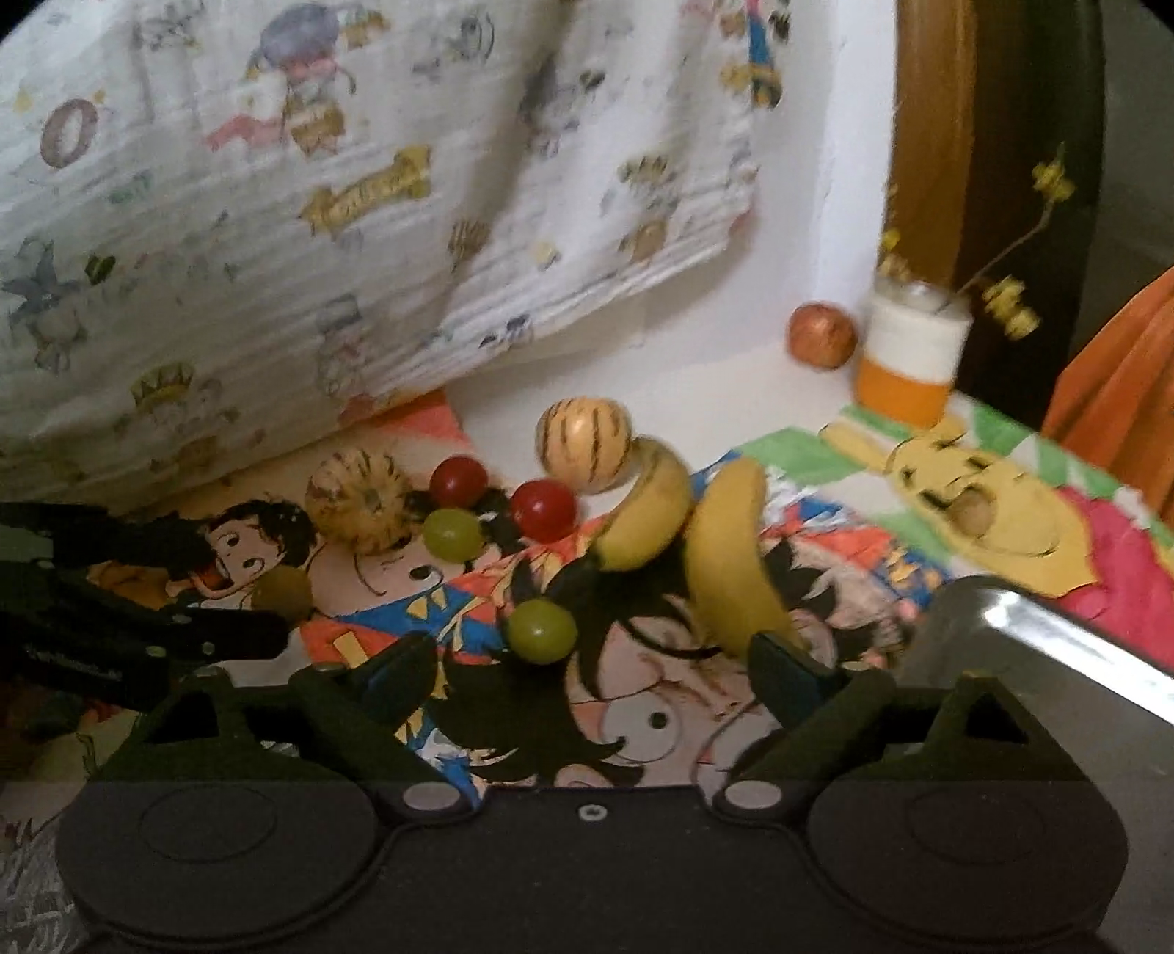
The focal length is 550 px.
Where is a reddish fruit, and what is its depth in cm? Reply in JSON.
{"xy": [544, 508], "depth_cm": 25.3}
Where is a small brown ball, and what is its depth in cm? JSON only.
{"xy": [821, 332], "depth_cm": 43.4}
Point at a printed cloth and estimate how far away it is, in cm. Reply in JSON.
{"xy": [275, 220], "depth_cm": 20.7}
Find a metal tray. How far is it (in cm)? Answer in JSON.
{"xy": [1009, 627], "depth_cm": 19.8}
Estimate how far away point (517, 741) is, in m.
0.18
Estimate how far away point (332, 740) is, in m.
0.06
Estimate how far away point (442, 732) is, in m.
0.18
